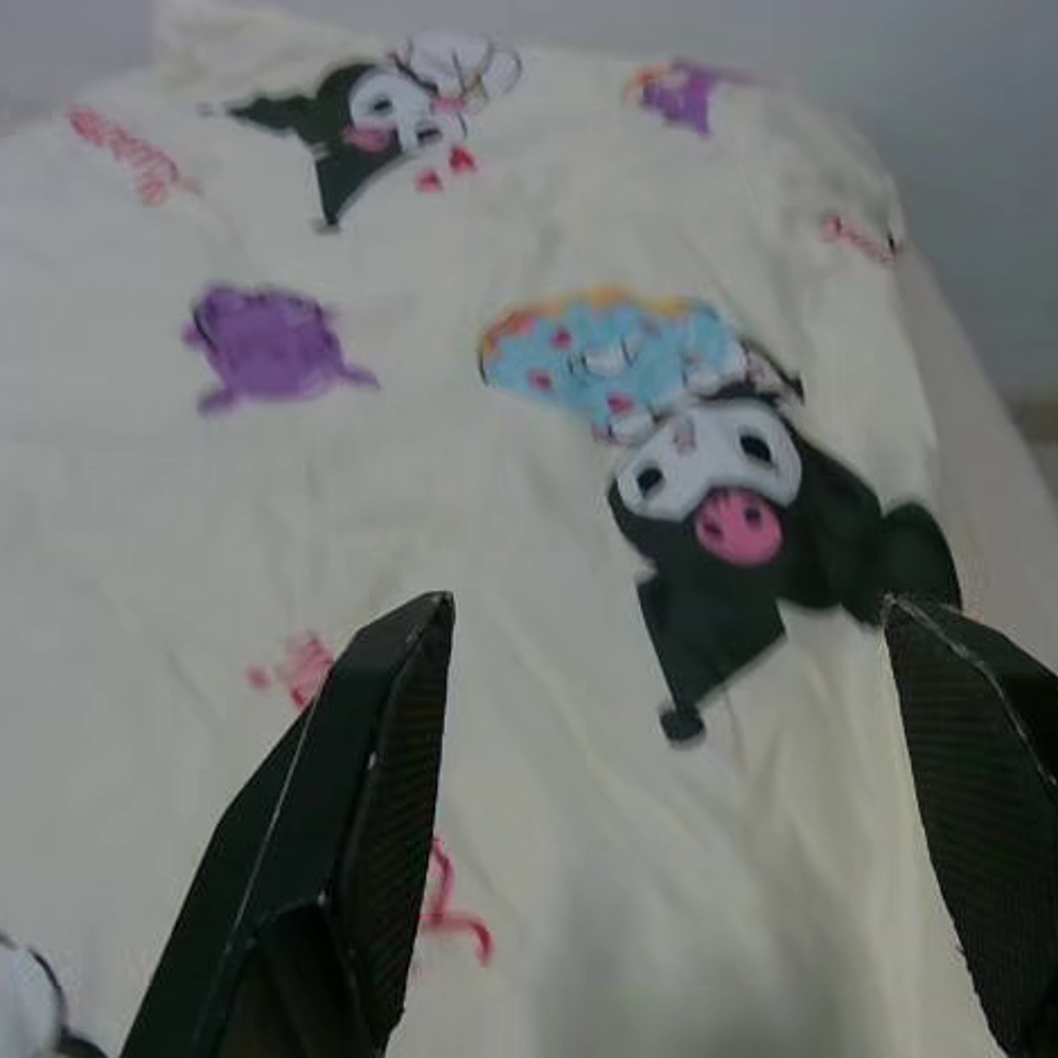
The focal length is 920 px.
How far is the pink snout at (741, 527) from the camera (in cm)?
43.9
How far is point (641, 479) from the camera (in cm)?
45.2
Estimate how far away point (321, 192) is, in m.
0.64
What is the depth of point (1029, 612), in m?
0.46
